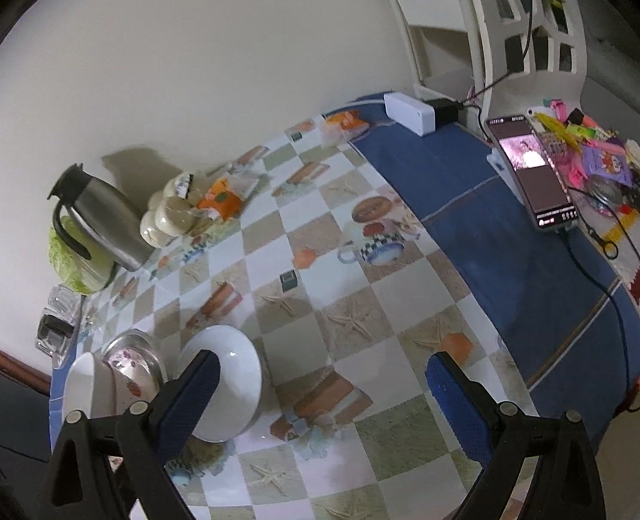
How much farther from the camera is the spot at pixel (274, 122) than the spot at pixel (480, 286)? (in inches) The spot at pixel (274, 122) sits 11.4 inches further back.
How much farther from the camera is the spot at pixel (346, 206) than the spot at pixel (477, 283)? (in inches) The spot at pixel (346, 206) sits 4.5 inches further back.
How much farther from the camera is the spot at pixel (329, 83) than the spot at pixel (459, 450)? (in inches) The spot at pixel (329, 83) sits 12.9 inches further back.
Can you tell how far the spot at pixel (334, 310) is from the camera? (in inches) I'd estimate 10.6 inches.
